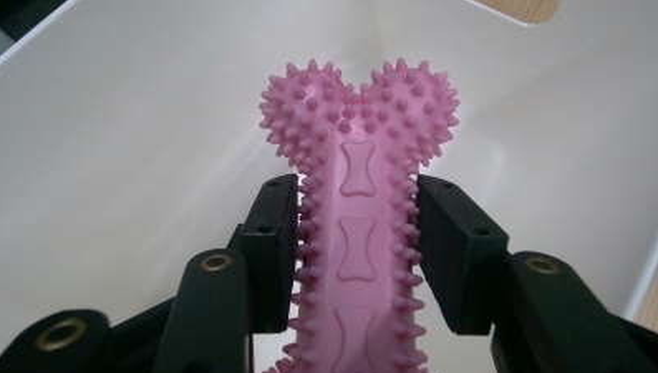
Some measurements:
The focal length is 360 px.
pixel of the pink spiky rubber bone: 357,191
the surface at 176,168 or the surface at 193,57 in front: The surface at 193,57.
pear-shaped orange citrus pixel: Not in view.
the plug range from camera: Plug not found.
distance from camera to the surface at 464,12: 19.4 cm.
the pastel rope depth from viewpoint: No pastel rope in this image.
